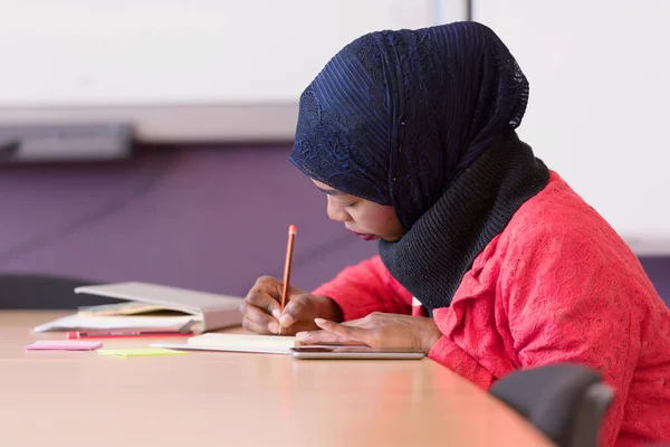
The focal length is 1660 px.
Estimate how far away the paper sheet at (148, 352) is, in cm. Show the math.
Opposite edges: (98, 353), (185, 351)
Real size parallel to the image plane ≈ 11.5 cm
Size in the image = √((185 − 98)² + (353 − 351)²) = 87 px
Depth = focal length × real size ÷ size in the image = 1660 × 11.5 ÷ 87 = 219.4 cm
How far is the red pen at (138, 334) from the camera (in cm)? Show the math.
Opposite edges: (66, 335), (189, 331)
Real size parallel to the image plane ≈ 18.2 cm
Size in the image = √((189 − 66)² + (335 − 331)²) = 123 px
Depth = focal length × real size ÷ size in the image = 1660 × 18.2 ÷ 123 = 245.6 cm
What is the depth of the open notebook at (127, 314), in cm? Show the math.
Opposite edges: (47, 322), (240, 323)
Real size parallel to the image plane ≈ 30.1 cm
Size in the image = √((240 − 47)² + (323 − 322)²) = 193 px
Depth = focal length × real size ÷ size in the image = 1660 × 30.1 ÷ 193 = 258.9 cm
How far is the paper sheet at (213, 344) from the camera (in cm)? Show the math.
Opposite edges: (153, 343), (291, 348)
Real size parallel to the image plane ≈ 18.7 cm
Size in the image = √((291 − 153)² + (348 − 343)²) = 138 px
Depth = focal length × real size ÷ size in the image = 1660 × 18.7 ÷ 138 = 224.9 cm
